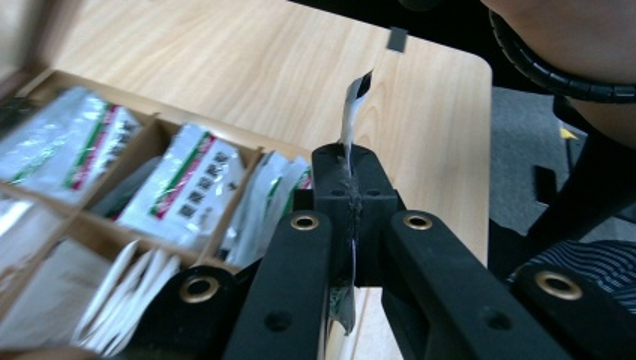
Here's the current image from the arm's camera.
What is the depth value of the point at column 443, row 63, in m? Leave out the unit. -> 0.375
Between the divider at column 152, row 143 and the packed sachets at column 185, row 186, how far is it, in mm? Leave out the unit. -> 48
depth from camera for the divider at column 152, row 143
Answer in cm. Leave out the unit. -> 20.1
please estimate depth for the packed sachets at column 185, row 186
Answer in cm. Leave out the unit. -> 17.5
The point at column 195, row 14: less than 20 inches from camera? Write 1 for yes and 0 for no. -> 1
